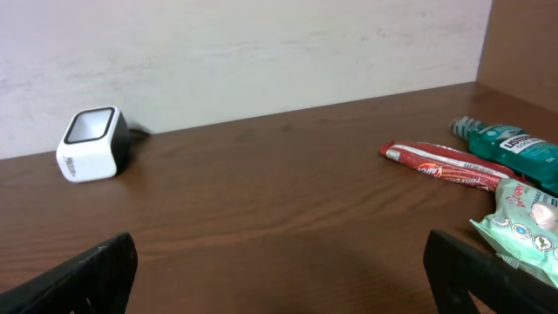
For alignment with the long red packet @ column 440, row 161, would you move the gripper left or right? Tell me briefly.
The long red packet @ column 440, row 161? right.

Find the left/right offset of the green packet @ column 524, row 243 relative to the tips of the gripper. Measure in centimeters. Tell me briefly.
21.7 centimeters to the right, roughly.

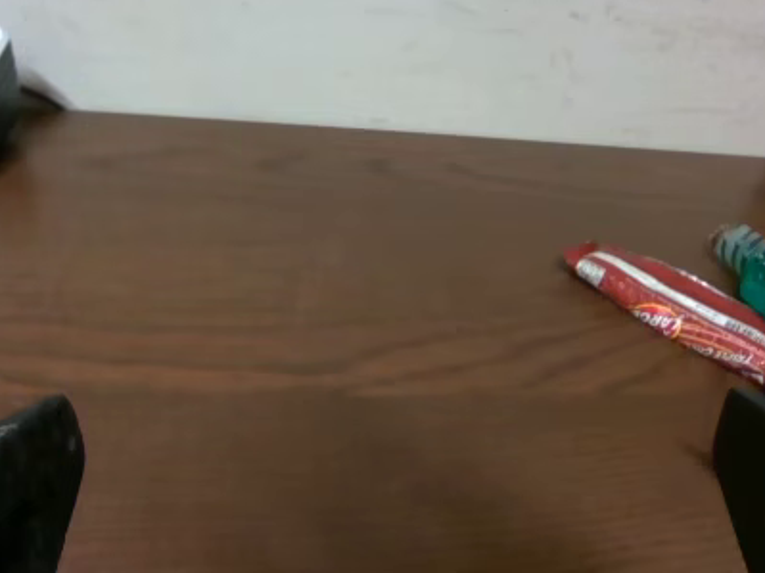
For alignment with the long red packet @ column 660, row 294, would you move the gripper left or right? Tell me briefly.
The long red packet @ column 660, row 294? right.

